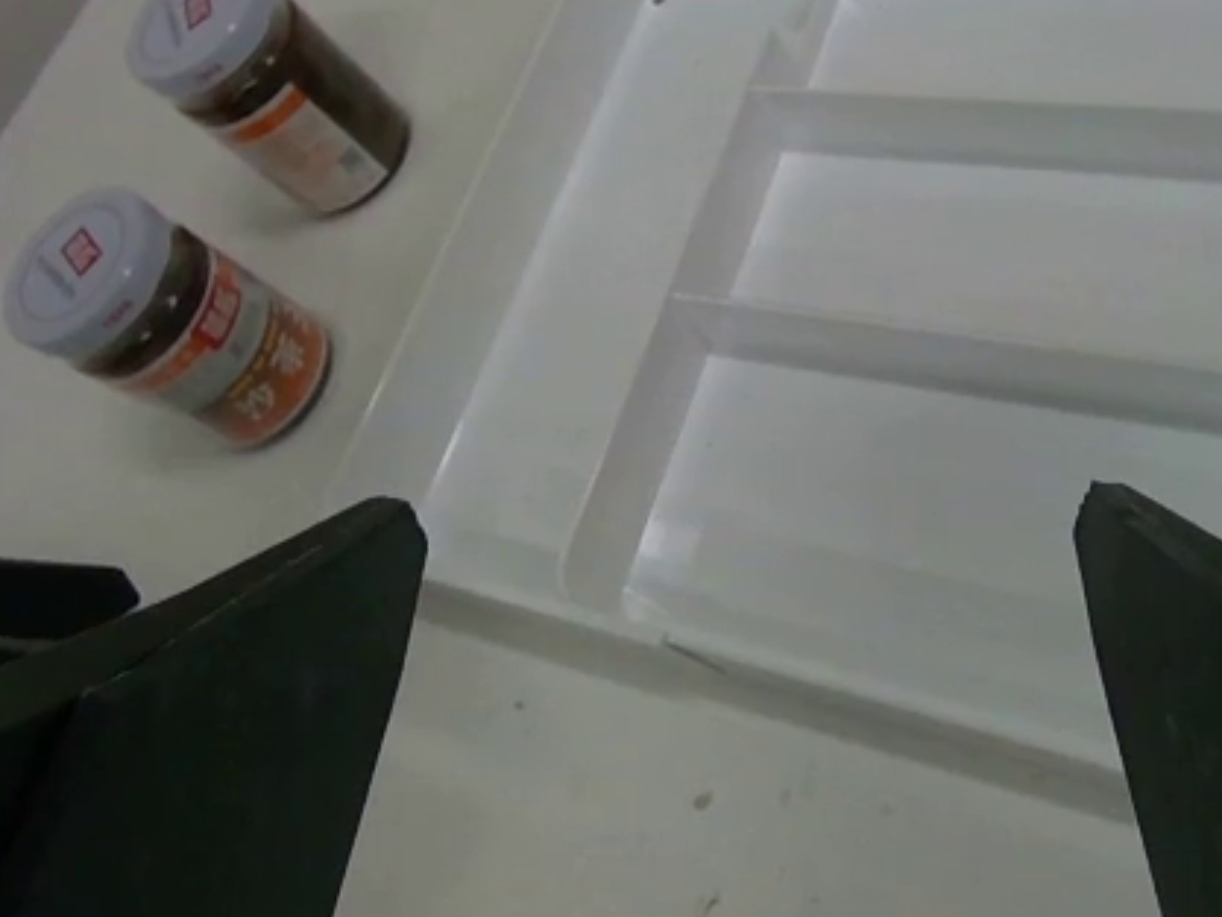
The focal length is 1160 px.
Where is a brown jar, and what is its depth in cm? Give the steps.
Location: (224, 42)
Endpoints: (222, 139), (322, 32)
Size in the image = √((322 − 222)² + (139 − 32)²) = 146 px
True size ≈ 5.6 cm
Depth = focal length × true size / size in the image = 1160 × 5.6 / 146 = 44.5 cm
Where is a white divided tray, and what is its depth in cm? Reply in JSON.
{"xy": [892, 224], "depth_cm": 38.2}
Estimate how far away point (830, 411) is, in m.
0.36
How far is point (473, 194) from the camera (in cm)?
40.4
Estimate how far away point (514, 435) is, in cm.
40.2
